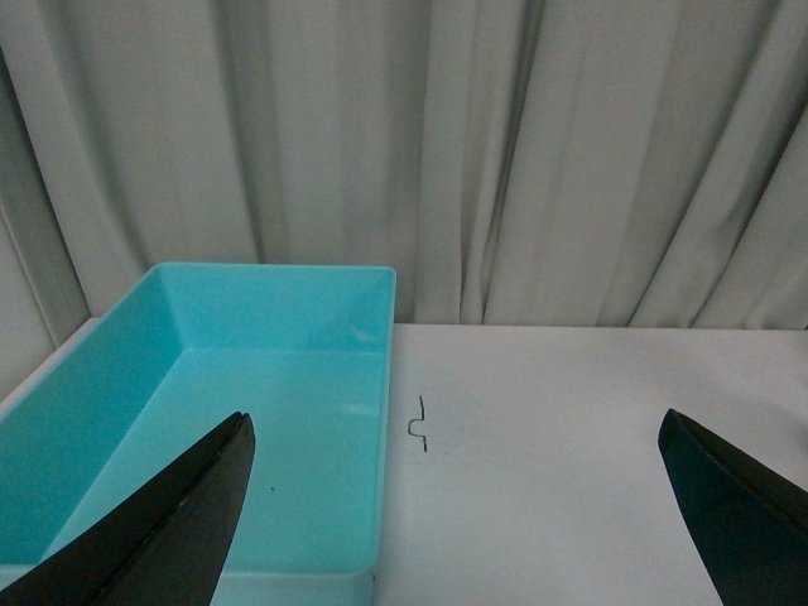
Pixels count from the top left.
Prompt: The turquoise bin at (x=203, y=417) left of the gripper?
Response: Yes

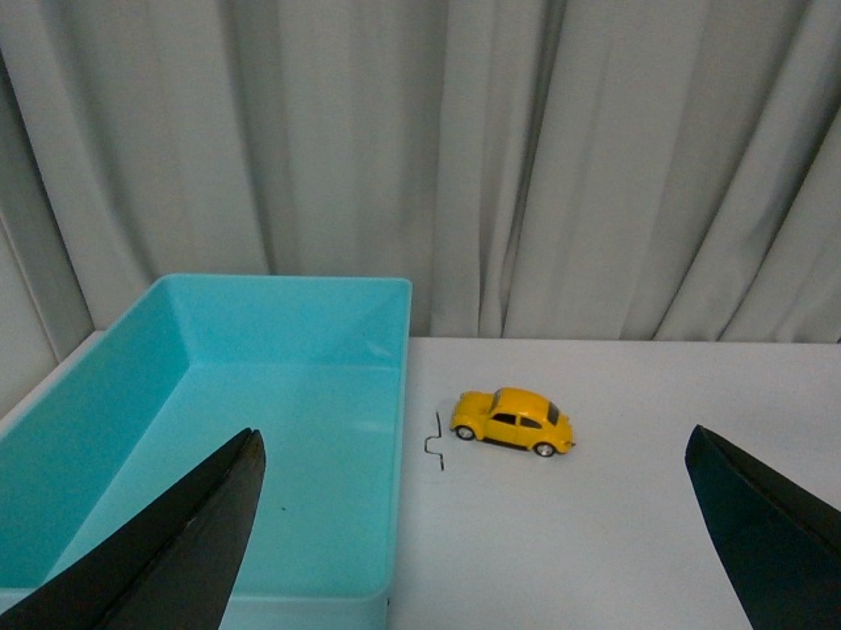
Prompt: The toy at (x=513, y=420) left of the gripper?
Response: No

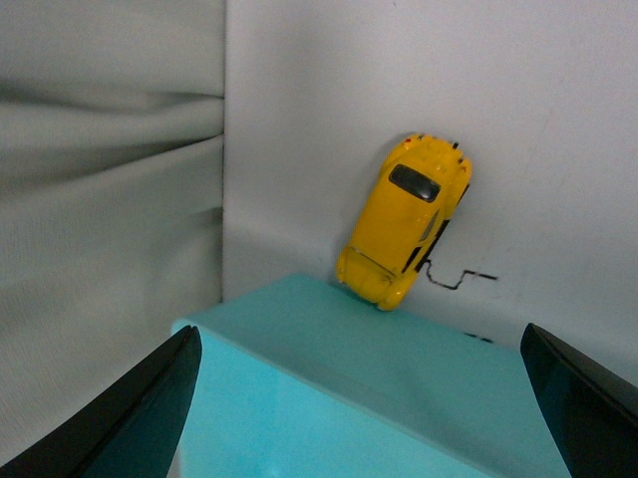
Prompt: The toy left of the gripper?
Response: No

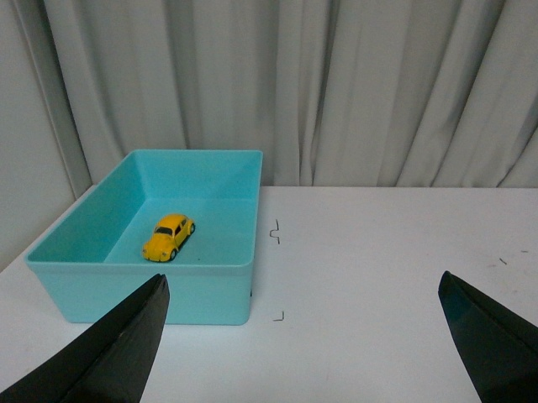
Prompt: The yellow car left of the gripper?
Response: Yes

